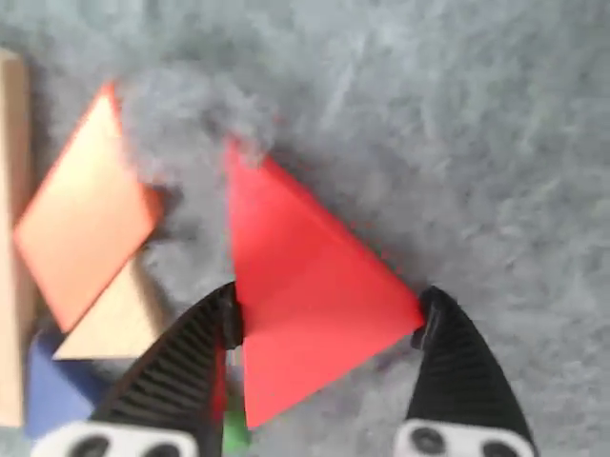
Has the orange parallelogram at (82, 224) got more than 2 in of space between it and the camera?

yes

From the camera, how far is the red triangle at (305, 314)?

11.1 cm

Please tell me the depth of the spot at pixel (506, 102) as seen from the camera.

9.4 cm

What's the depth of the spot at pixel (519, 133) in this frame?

9.7 cm

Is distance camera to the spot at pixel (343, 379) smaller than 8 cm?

no

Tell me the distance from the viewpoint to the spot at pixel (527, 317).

12.1 cm

